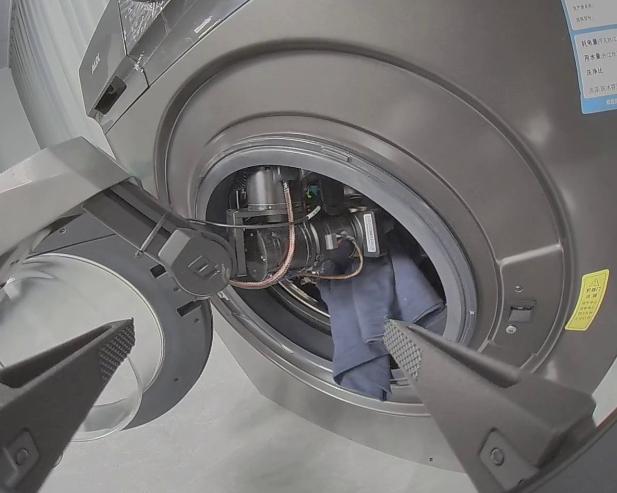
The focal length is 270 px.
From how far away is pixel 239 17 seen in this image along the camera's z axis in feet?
0.424

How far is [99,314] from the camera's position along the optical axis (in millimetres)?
314

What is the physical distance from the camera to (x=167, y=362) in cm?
40.0

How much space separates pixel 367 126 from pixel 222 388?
0.817 m

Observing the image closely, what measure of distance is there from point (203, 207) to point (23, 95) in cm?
411.4

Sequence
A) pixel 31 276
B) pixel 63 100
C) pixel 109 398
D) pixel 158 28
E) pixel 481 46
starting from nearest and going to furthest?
pixel 481 46 < pixel 158 28 < pixel 31 276 < pixel 109 398 < pixel 63 100

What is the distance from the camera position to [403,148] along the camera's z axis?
15.6 centimetres

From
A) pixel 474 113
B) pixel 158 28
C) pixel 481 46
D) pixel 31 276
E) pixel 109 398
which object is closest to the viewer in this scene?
pixel 481 46

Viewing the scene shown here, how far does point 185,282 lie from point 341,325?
0.616 feet

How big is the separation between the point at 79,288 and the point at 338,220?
0.352 metres

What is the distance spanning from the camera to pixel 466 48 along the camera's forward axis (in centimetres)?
10.0

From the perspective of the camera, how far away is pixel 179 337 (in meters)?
0.396

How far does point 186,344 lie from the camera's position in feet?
1.333

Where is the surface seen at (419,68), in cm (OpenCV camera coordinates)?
(6.0, -8.6, 11.7)

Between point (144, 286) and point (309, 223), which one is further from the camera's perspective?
point (144, 286)

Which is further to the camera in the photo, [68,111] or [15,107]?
[15,107]

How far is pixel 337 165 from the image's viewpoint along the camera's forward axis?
180 mm

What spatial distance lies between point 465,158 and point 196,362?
0.465m

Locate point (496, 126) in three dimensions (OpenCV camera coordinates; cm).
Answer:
(9.9, -5.5, 11.9)

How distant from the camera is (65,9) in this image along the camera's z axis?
2.432ft

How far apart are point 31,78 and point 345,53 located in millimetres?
3383

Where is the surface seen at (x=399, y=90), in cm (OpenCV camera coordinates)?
(5.3, -8.1, 13.0)

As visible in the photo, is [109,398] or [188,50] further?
[109,398]
